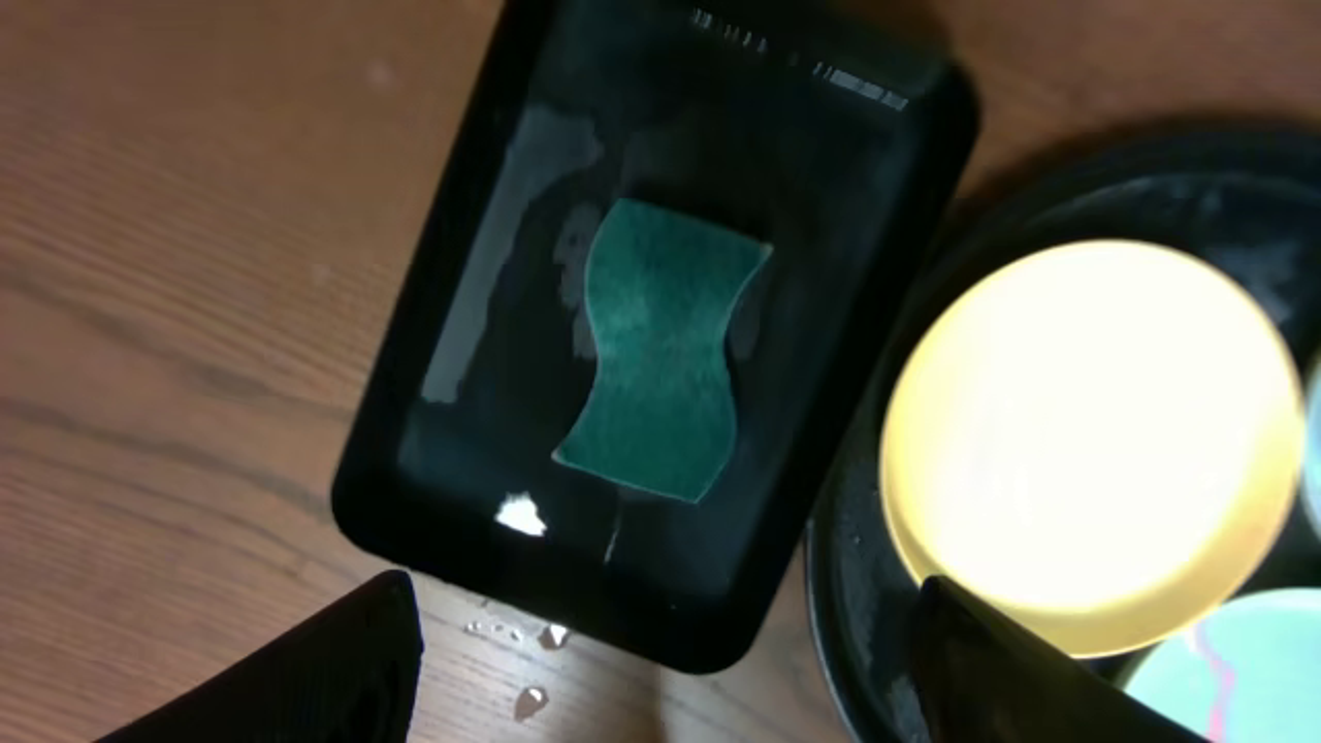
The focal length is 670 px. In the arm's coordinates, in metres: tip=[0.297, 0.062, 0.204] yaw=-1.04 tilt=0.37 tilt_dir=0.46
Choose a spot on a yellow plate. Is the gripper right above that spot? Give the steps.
Yellow plate: at (1094, 432)
Spot straight below the gripper: (651, 412)
Error right in the image ≈ 0.207 m
Error up in the image ≈ -0.011 m
Image right, in the arm's axes = (cos(yaw), sin(yaw)) = (cos(-1.04), sin(-1.04)) = (0.506, -0.862)
Image up, in the arm's axes = (-sin(yaw), cos(yaw)) = (0.862, 0.506)
Move = error right × image right + error up × image up = 0.207 × (0.506, -0.862) + (-0.011) × (0.862, 0.506) = (0.095, -0.184) m
Target = tip + move = (0.297, 0.062) + (0.095, -0.184) = (0.392, -0.122) m
Length of the move = √(0.095² + (-0.184)²) = 0.207 m
Lined up (within 0.02 m)? 0.207 ≥ 0.02, so no
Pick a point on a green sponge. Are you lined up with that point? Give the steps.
Green sponge: at (671, 267)
Spot straight below the gripper: (651, 412)
Error right in the image ≈ 0.009 m
Error up in the image ≈ 0.060 m
Image right, in the arm's axes = (cos(yaw), sin(yaw)) = (cos(-1.04), sin(-1.04)) = (0.506, -0.862)
Image up, in the arm's axes = (-sin(yaw), cos(yaw)) = (0.862, 0.506)
Move = error right × image right + error up × image up = 0.009 × (0.506, -0.862) + 0.060 × (0.862, 0.506) = (0.056, 0.023) m
Target = tip + move = (0.297, 0.062) + (0.056, 0.023) = (0.353, 0.085) m
Length of the move = √(0.056² + 0.023²) = 0.061 m
Lined up (within 0.02 m)? 0.061 ≥ 0.02, so no
